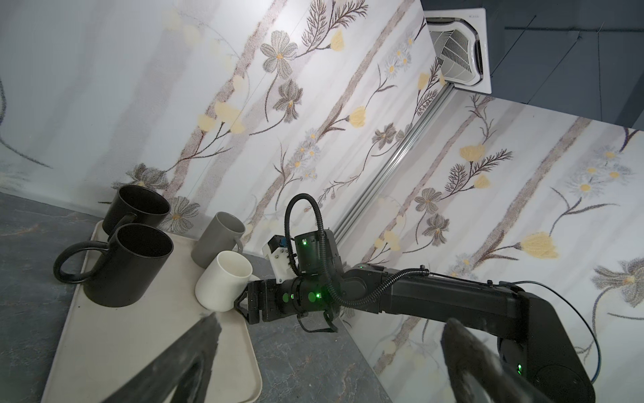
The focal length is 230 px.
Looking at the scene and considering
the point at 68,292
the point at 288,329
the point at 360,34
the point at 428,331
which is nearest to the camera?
the point at 68,292

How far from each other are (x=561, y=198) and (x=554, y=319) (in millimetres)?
554

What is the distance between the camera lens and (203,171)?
592 mm

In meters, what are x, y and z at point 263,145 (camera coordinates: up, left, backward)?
(0.145, 0.192, -0.655)

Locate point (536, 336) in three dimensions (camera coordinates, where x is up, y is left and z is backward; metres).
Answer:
(-0.149, -0.240, -0.260)

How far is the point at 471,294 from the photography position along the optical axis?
30.2cm

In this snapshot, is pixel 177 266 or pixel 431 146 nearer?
pixel 177 266

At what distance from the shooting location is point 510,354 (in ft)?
0.961

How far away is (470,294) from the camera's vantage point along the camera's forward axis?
0.302 metres

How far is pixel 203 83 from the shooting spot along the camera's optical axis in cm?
50.6

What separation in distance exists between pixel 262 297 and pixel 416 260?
58.5 cm

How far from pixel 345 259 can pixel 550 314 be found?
736 mm

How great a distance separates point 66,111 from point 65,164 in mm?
99

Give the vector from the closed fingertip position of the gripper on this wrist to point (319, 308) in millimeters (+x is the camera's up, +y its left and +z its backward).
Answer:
(-115, 16, -273)

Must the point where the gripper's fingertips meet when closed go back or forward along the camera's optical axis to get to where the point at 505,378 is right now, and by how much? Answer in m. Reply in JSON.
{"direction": "back", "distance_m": 0.031}

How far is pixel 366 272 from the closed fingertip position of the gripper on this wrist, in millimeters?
257

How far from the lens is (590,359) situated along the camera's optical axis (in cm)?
51.0

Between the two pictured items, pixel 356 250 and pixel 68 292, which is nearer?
pixel 68 292

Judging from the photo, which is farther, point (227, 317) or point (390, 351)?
point (390, 351)

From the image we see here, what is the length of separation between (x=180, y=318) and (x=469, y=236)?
0.797 m

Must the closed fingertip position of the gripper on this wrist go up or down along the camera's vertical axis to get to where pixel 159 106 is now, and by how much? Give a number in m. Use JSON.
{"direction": "up", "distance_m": 0.236}

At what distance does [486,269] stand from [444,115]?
0.576 m

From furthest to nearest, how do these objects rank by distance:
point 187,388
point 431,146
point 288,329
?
point 431,146 > point 288,329 > point 187,388

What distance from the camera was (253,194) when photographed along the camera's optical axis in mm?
708

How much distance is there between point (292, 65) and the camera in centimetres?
59.6

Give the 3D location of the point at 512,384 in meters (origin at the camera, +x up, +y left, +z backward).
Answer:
(-0.048, -0.050, -0.062)

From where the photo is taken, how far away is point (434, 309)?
1.024ft
